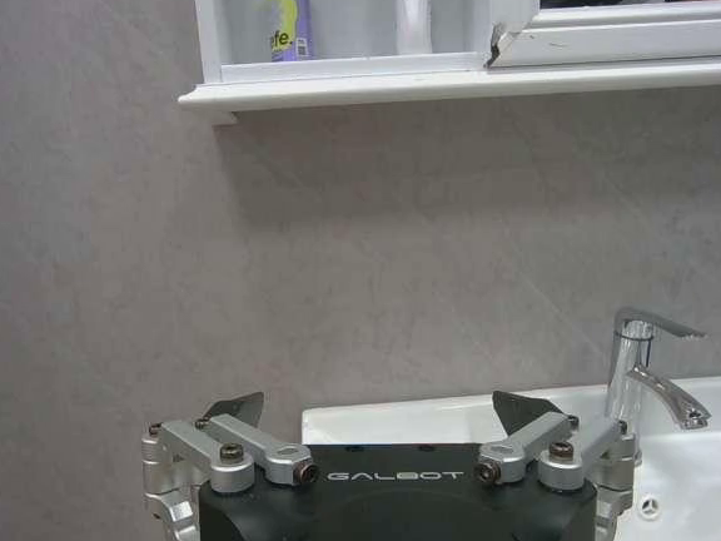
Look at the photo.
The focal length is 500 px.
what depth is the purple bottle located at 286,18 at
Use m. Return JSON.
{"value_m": 0.500}
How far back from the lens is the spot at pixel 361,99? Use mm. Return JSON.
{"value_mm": 476}
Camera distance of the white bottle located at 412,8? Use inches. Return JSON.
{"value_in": 19.9}
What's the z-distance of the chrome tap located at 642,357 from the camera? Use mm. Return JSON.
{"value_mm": 562}
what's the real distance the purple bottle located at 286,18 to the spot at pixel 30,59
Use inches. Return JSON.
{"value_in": 12.2}
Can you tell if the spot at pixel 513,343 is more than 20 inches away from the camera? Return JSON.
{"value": true}
